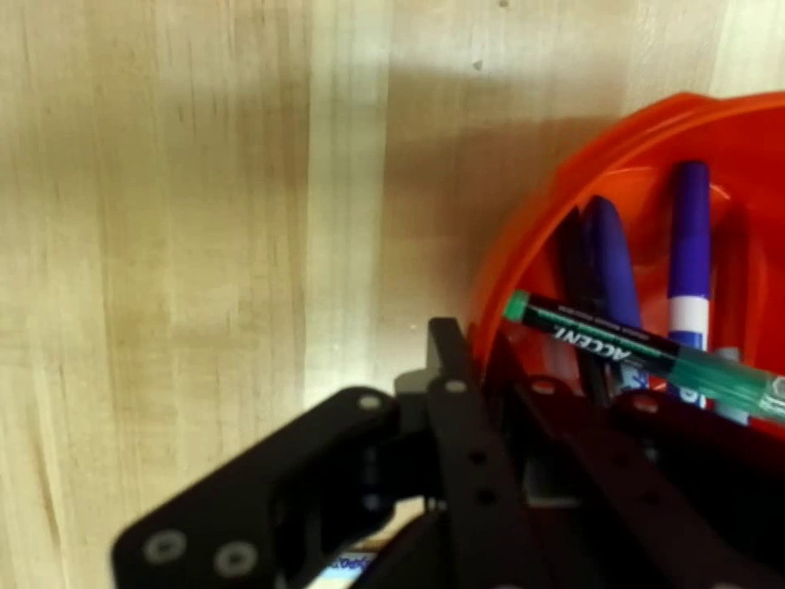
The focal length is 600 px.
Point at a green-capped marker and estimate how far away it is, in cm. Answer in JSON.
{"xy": [595, 339], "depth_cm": 16.0}
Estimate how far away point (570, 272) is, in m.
0.180
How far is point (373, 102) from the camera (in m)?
0.207
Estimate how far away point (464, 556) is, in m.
0.073
